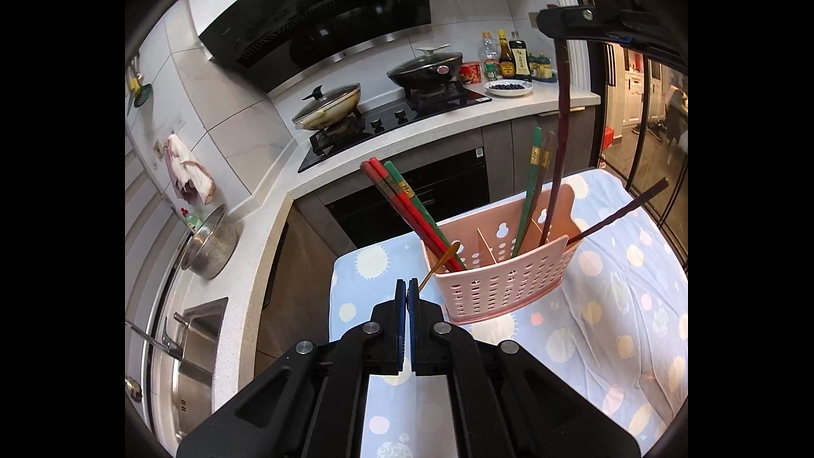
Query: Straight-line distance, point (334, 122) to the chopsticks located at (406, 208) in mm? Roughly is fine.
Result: approx. 745 millimeters
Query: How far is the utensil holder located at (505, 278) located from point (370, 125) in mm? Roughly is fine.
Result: approx. 778 millimeters
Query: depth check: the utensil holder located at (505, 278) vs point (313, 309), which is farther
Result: point (313, 309)
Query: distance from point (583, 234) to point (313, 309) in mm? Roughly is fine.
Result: approx. 693 millimeters
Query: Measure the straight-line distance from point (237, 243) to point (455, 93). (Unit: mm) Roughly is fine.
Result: approx. 967 millimeters
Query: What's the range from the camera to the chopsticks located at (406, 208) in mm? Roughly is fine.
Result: approx. 195 millimeters
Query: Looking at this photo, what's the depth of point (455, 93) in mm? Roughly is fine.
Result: approx. 728 millimeters
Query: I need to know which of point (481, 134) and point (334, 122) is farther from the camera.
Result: point (334, 122)
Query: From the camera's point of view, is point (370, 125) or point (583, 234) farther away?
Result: point (370, 125)
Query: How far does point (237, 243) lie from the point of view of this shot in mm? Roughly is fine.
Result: approx. 548 millimeters
